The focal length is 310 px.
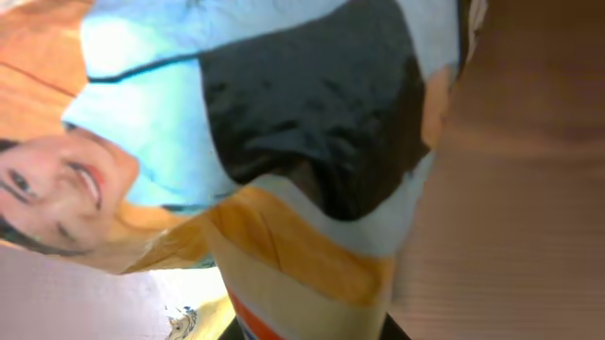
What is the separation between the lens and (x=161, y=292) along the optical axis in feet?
0.531

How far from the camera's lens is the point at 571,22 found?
13.5 cm

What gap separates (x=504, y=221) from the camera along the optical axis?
6.53 inches

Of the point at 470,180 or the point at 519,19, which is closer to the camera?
the point at 519,19

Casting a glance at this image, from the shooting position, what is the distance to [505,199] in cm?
16.1

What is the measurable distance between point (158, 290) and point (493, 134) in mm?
189

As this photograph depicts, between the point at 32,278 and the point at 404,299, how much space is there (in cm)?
19.7

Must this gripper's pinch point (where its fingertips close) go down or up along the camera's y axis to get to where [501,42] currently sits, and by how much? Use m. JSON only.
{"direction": "up", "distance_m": 0.091}

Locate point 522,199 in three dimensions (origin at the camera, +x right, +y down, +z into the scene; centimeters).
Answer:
(11.9, 1.7, 16.2)

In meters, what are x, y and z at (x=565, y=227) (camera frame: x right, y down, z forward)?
(0.150, 0.033, 0.171)

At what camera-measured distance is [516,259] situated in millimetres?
175

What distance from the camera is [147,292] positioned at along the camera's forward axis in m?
0.161

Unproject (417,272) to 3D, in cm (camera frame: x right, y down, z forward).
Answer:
(6.6, 5.8, 17.2)

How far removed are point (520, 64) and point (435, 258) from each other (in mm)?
105

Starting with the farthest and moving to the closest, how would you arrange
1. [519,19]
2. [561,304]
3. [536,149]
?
[561,304], [536,149], [519,19]

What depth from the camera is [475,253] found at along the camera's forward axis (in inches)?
6.73

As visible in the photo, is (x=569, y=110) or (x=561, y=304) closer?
(x=569, y=110)

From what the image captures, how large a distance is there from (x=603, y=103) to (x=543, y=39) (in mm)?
49

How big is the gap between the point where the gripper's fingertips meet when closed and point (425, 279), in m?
0.111

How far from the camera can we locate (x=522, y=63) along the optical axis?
0.455 ft

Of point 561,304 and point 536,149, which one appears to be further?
point 561,304

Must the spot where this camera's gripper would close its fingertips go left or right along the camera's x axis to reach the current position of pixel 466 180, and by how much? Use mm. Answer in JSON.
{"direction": "right", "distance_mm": 85}

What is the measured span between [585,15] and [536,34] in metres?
0.022

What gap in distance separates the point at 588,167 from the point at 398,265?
11.2 centimetres

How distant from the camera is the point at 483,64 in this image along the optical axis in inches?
5.40

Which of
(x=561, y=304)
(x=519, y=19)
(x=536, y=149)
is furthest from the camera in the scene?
(x=561, y=304)

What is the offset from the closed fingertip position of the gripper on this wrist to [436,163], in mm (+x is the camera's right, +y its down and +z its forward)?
(68, -37, 56)
